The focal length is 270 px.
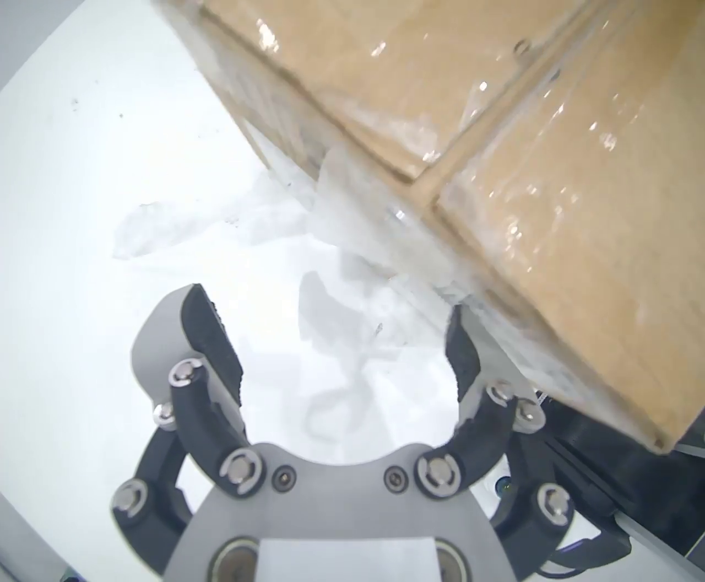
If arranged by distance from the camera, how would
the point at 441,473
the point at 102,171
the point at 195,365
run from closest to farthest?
the point at 441,473, the point at 195,365, the point at 102,171

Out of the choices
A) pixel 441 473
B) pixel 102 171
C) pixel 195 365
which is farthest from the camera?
pixel 102 171

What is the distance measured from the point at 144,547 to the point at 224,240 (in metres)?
0.215

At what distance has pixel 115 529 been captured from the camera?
240 mm

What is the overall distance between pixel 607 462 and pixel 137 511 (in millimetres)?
830

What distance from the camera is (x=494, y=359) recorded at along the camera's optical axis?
0.297ft

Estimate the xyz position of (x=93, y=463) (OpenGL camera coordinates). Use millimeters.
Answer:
(-246, -167, -237)

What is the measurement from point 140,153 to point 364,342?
0.267 meters

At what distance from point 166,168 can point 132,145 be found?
0.134 feet

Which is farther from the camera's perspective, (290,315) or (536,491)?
(290,315)

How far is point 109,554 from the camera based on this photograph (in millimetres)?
241

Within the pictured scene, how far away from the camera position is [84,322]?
0.232 metres

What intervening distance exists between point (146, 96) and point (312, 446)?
35.7 cm

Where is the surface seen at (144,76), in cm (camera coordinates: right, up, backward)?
(-18.5, 20.2, -22.5)

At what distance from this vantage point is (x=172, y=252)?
232 millimetres

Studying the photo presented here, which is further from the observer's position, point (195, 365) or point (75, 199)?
point (75, 199)

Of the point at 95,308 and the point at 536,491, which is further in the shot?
the point at 95,308

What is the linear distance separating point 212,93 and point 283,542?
12.22 inches

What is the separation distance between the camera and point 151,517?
0.191 ft

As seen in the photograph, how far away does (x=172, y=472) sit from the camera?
0.231 feet

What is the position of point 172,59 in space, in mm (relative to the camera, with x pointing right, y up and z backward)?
(-158, 218, -225)

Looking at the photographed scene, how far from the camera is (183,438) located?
6.5 centimetres

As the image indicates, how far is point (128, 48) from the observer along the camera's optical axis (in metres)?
0.223
